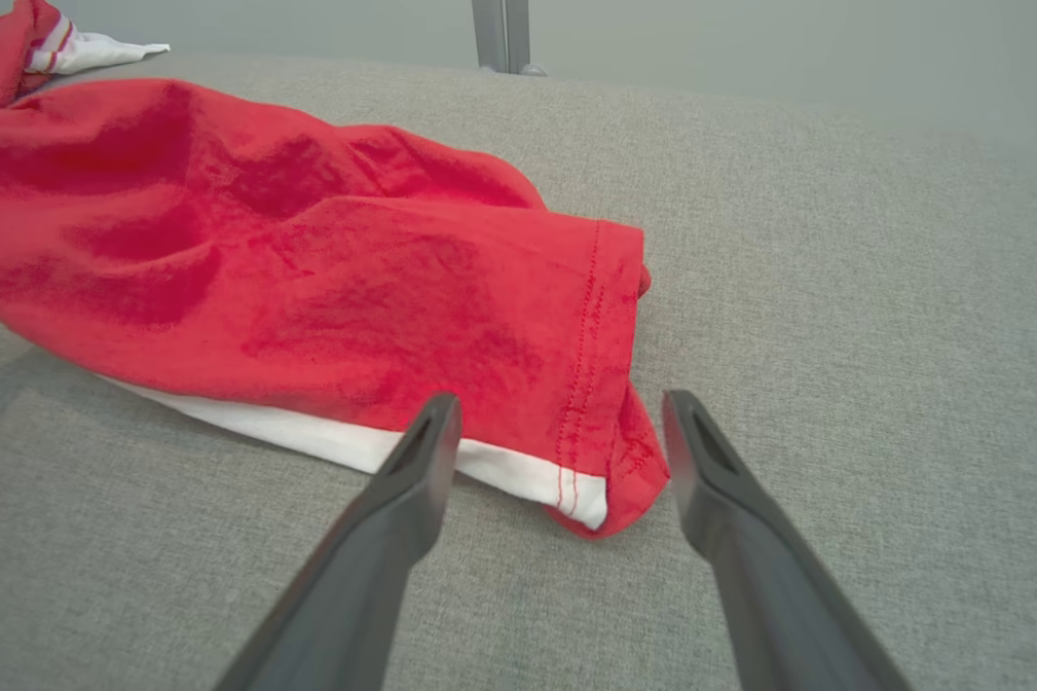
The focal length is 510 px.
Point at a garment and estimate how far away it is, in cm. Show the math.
Pixel: (244, 264)
Edges: (219, 426), (324, 121)
Span in the image = √((324 − 219)² + (426 − 121)²) = 323 px
Real span ≈ 12.6 cm
Depth = focal length × real span ÷ span in the image = 510 × 12.6 ÷ 323 = 19.9 cm
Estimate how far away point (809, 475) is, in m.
0.190
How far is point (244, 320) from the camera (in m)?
0.193
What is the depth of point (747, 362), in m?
0.218
